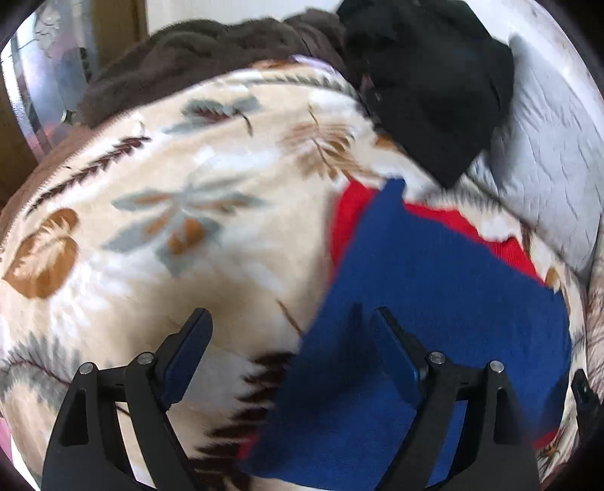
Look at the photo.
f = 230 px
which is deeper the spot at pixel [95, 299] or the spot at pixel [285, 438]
The spot at pixel [95, 299].
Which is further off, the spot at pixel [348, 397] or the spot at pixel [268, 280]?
The spot at pixel [268, 280].
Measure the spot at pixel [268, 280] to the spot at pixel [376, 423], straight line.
0.124m.
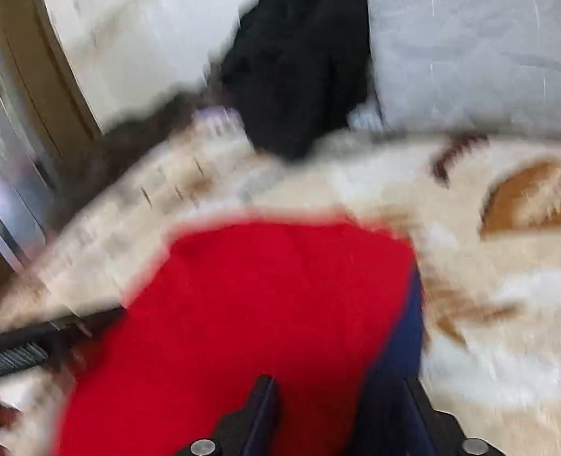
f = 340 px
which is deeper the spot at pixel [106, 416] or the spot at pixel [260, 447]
The spot at pixel [106, 416].
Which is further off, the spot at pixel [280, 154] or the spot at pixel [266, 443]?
The spot at pixel [280, 154].
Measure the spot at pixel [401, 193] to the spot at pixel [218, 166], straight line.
0.339m.
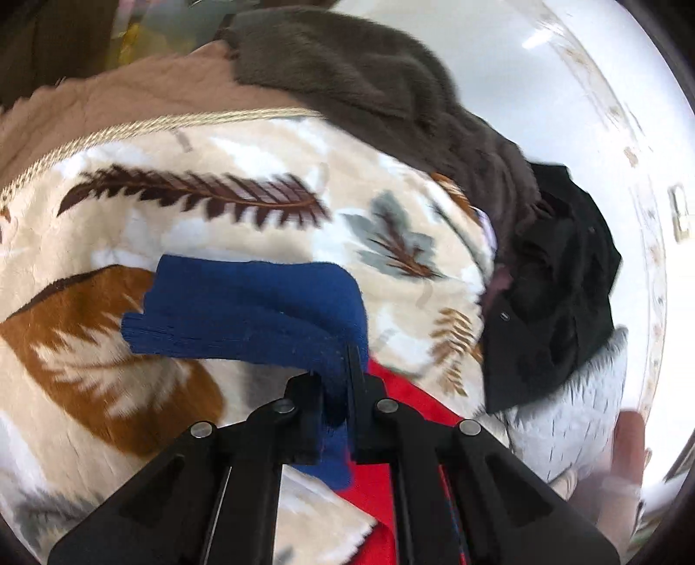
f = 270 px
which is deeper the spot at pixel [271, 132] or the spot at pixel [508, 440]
The spot at pixel [508, 440].
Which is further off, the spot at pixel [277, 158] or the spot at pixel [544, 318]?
The spot at pixel [544, 318].
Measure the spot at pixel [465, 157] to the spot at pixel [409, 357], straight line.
0.364m.
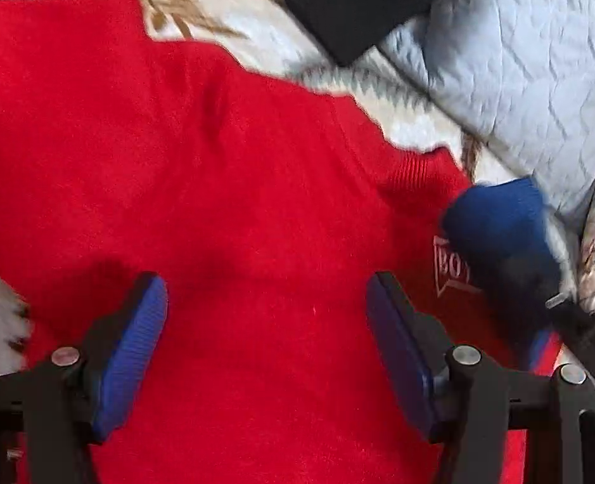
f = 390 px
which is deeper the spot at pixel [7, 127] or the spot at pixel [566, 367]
The spot at pixel [7, 127].
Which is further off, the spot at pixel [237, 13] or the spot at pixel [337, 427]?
The spot at pixel [237, 13].
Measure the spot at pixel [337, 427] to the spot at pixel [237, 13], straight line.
0.303m.
